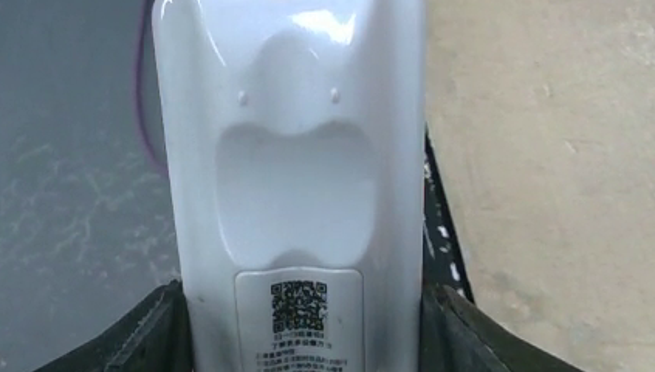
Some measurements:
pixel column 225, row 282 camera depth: 0.12 meters
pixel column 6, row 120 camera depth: 0.53 meters
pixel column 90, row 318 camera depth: 0.44 meters
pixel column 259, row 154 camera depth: 0.12 meters
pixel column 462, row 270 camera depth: 0.33 meters
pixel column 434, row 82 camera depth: 0.35 meters
